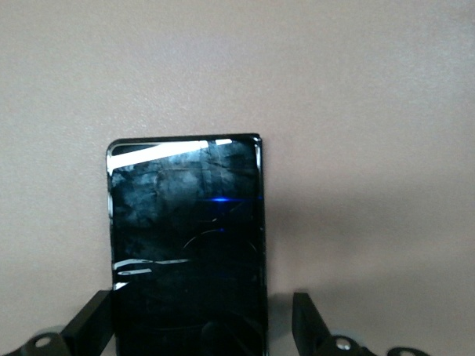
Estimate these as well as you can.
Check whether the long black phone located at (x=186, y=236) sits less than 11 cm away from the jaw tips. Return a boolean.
True
